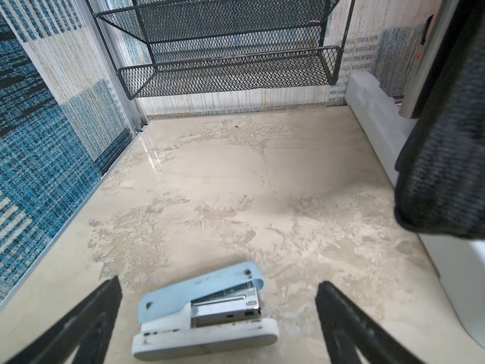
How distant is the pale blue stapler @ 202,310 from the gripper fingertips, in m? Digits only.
0.076
